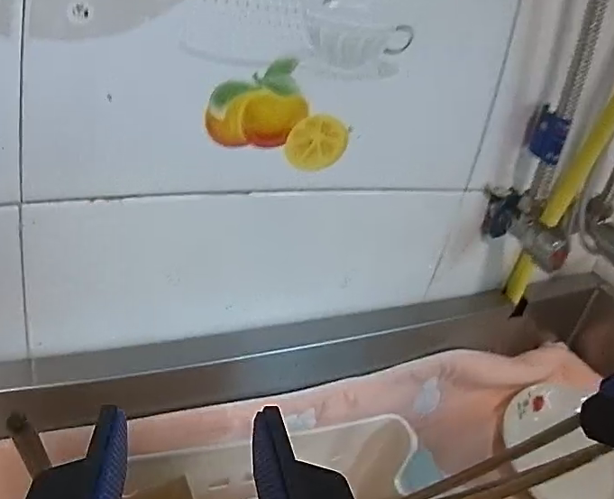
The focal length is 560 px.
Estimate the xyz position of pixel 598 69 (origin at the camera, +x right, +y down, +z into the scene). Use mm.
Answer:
(278, -166, 447)

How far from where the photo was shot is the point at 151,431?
0.35 m

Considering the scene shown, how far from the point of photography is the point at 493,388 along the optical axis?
540 millimetres

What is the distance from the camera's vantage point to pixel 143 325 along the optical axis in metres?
0.35

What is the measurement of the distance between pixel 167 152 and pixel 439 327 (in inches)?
11.55

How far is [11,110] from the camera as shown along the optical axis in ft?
0.77

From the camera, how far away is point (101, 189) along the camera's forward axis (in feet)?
0.93

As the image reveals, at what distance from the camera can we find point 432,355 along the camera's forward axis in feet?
1.60

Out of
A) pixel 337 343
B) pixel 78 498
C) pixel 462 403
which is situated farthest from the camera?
pixel 462 403

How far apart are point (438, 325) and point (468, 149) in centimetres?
15.5

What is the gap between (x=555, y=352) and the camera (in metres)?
0.58

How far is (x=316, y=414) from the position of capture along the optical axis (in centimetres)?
43.6

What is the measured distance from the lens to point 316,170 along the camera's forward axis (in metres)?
0.35

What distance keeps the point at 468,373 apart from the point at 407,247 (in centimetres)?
16.3

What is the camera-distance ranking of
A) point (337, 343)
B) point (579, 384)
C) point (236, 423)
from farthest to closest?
1. point (579, 384)
2. point (337, 343)
3. point (236, 423)

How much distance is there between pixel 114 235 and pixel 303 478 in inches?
9.36

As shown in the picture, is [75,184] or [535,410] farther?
[535,410]

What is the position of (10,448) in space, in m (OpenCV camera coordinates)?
(-0.182, 0.126, 0.295)

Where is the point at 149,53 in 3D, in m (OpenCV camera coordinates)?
(-0.075, -0.099, 0.258)

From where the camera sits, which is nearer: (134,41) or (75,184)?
(134,41)

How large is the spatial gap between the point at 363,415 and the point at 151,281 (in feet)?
0.75

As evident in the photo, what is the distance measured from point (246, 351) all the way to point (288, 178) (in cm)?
12.4
